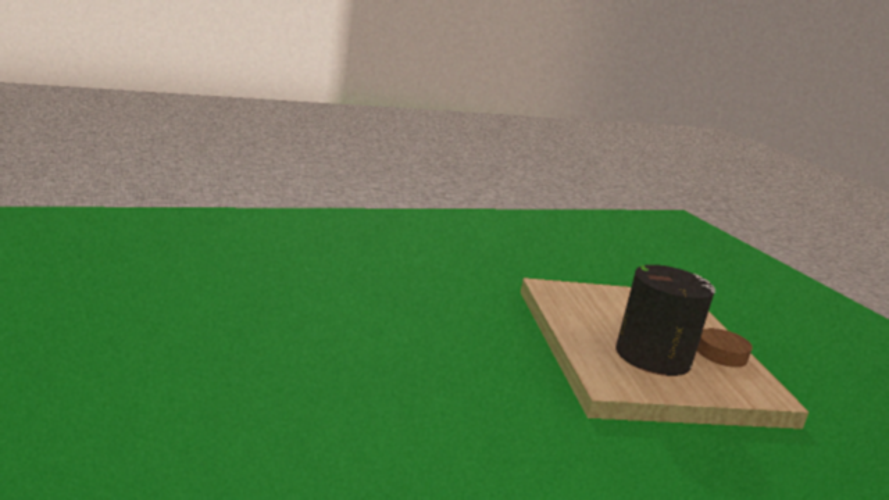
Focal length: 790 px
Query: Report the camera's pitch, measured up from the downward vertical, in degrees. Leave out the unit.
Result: 69
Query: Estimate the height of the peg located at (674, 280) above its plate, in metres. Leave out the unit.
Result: 0.051
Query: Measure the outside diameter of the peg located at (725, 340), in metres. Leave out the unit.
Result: 0.032
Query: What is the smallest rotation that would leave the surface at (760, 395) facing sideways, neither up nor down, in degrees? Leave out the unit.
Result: 90
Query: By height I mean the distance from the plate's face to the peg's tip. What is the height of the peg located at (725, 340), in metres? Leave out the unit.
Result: 0.010
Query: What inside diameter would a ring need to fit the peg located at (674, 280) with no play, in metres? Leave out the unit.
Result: 0.046
